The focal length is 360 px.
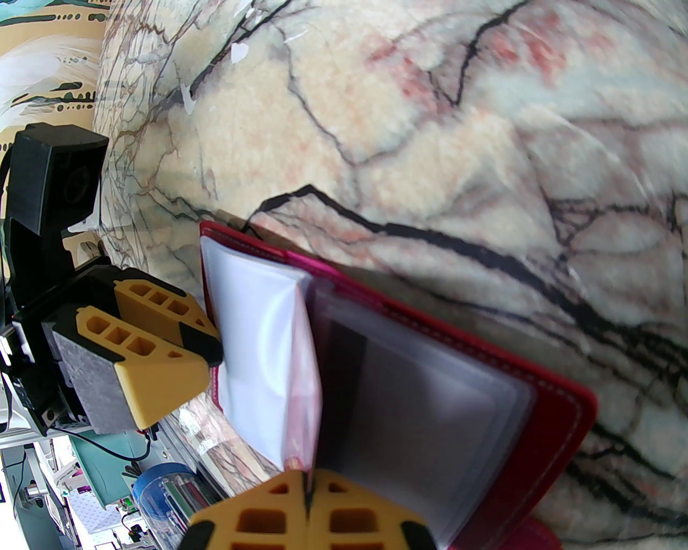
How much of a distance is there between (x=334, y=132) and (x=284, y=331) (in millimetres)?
67

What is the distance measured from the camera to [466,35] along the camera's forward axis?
61 mm

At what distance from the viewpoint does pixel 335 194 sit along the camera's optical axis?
10.2cm

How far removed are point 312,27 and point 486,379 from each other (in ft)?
0.37

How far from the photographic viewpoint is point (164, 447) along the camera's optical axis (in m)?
0.36

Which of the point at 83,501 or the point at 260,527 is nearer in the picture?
the point at 260,527

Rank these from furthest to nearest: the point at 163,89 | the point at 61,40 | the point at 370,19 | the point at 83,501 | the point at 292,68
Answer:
the point at 83,501
the point at 61,40
the point at 163,89
the point at 292,68
the point at 370,19

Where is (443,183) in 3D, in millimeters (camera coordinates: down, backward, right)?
(-21, -75, 30)

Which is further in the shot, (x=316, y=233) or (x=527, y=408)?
(x=316, y=233)

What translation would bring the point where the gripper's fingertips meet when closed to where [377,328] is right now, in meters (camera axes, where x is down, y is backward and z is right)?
(-0.036, -0.003, 0.015)

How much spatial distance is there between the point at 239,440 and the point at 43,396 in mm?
111

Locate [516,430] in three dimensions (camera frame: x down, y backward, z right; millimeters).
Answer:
(34, -64, 45)

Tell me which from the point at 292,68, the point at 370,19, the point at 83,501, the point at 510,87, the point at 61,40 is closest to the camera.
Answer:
the point at 510,87

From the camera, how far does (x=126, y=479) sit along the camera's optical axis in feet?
2.15

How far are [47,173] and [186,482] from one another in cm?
26.0

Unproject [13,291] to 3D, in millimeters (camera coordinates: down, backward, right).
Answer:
(7, -129, -146)

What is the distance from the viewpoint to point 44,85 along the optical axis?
466 millimetres

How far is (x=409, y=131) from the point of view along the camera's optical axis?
7.9 centimetres

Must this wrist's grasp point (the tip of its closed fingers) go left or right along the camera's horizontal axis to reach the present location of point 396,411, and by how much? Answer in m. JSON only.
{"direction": "right", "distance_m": 0.021}

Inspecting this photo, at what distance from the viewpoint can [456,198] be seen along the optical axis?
7.4 cm

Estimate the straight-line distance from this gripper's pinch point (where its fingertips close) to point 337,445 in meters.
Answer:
0.02

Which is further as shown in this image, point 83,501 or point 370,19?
point 83,501

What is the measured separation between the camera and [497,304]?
0.228ft

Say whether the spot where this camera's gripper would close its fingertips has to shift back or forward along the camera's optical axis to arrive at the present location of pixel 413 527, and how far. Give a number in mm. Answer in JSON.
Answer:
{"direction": "back", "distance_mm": 34}

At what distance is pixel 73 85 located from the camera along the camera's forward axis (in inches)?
20.05

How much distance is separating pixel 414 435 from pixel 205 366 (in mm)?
92

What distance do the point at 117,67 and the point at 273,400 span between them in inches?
16.62
